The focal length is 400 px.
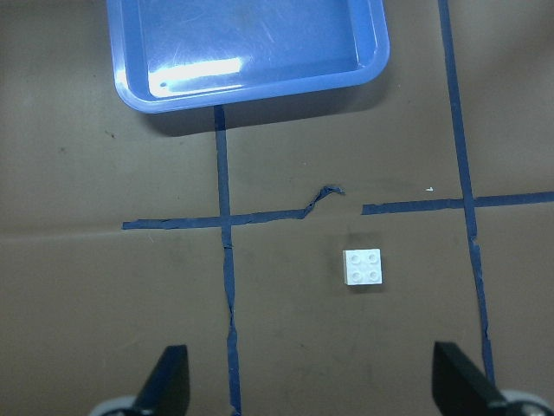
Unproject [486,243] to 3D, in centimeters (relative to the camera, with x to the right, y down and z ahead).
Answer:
(20.0, 3.5, 38.7)

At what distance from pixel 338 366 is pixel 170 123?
11.33 inches

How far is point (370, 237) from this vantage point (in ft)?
1.283

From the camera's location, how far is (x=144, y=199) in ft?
1.312

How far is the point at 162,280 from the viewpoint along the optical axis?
0.391 metres

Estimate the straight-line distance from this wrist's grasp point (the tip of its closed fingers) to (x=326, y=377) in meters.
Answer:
0.243

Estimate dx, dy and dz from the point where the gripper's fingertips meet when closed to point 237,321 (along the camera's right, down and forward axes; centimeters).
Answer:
(-5.1, 5.1, 22.5)

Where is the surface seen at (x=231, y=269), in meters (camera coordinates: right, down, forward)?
(-0.046, 0.060, 0.391)

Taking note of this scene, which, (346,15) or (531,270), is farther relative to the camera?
(346,15)

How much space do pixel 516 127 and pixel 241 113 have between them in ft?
0.900

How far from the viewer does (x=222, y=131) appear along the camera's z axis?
0.405 metres

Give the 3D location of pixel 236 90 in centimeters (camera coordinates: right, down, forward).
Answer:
(-3.9, -11.0, 37.7)

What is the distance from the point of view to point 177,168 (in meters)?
0.402

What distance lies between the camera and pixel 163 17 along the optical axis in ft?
1.379

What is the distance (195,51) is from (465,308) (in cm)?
36.9

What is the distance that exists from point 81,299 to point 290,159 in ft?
0.805

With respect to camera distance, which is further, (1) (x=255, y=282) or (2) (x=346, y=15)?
(2) (x=346, y=15)

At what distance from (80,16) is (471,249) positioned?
46.5 centimetres

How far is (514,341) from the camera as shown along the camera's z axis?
37.7cm

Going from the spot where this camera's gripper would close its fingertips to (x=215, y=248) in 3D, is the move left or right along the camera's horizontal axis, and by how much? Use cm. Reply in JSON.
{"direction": "left", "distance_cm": 7.4}

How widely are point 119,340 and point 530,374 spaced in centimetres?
38.9

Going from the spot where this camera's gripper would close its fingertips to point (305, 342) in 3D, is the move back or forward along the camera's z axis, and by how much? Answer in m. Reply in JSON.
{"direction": "forward", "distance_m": 0.222}

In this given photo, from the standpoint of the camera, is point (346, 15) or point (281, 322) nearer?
point (281, 322)

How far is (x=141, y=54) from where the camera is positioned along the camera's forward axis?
0.415m

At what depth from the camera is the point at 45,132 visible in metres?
0.410
